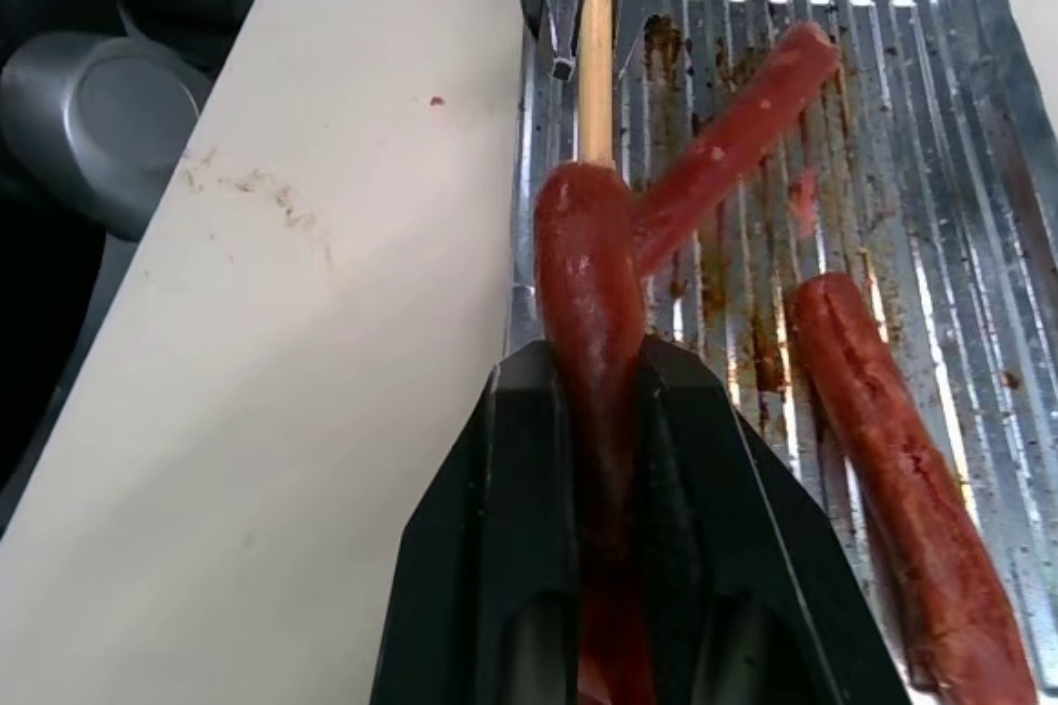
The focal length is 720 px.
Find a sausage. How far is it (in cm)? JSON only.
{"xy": [966, 643], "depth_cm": 13.0}
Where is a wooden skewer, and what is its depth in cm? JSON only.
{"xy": [594, 93], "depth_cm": 11.6}
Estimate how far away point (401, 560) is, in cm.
6.2
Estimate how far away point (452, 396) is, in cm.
16.9
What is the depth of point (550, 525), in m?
0.06
